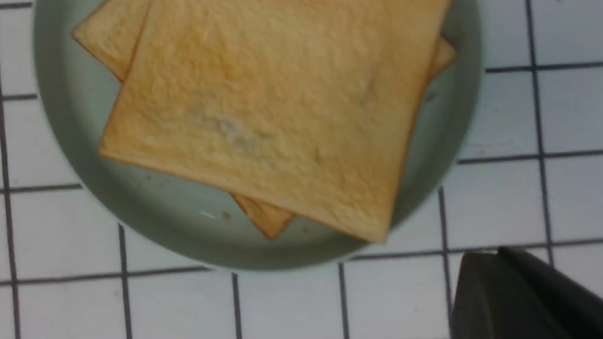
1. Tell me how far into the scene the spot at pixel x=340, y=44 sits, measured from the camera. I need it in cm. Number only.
21.3
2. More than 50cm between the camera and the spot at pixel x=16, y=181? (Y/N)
N
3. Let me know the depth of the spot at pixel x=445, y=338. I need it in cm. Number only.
25.5
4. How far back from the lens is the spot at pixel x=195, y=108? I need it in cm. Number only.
21.0
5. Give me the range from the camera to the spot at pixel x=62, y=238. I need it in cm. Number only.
24.3
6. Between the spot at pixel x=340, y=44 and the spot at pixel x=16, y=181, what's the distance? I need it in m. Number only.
0.156
